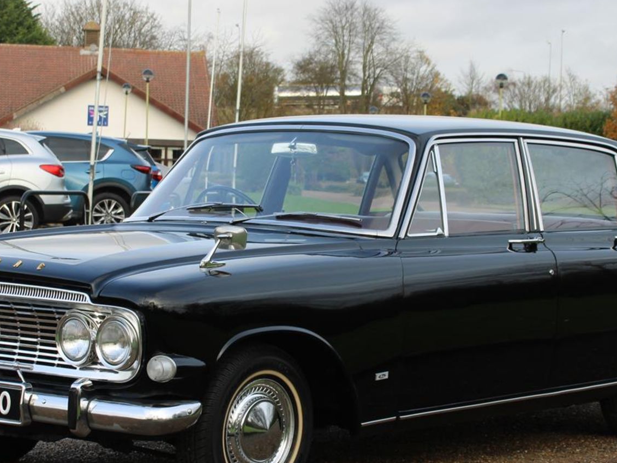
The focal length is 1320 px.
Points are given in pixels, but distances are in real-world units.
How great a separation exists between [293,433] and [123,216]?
54.5 feet

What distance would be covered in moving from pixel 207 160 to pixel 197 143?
1.00 feet

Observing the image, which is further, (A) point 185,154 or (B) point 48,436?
(A) point 185,154

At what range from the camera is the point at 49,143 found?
23057mm

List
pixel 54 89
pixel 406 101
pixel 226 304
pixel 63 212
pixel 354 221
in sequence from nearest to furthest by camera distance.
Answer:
pixel 226 304
pixel 354 221
pixel 63 212
pixel 54 89
pixel 406 101

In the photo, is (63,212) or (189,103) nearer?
(63,212)

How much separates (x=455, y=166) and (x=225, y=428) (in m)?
2.10

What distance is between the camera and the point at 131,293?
5.25 metres

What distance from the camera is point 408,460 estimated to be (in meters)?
6.98

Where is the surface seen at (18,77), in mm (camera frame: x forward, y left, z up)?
(63764, 13983, 7407)

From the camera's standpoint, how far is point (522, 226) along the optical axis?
7.13 meters

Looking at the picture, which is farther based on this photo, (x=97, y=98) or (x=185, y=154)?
(x=97, y=98)

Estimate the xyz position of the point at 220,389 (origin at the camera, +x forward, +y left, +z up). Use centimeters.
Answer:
(544, 37, -66)

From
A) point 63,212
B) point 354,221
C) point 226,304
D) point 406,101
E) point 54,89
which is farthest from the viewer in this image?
point 406,101

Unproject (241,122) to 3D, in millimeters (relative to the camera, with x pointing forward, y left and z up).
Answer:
(7340, 373, 603)

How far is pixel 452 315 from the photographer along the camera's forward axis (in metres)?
6.40

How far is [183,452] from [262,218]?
1600 millimetres

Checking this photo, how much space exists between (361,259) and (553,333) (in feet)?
4.61

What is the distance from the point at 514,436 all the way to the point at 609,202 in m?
1.51

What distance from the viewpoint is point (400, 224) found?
21.3 ft

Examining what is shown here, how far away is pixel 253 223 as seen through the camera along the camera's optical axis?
666 centimetres

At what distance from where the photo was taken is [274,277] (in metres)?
5.70

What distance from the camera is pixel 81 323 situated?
17.5ft
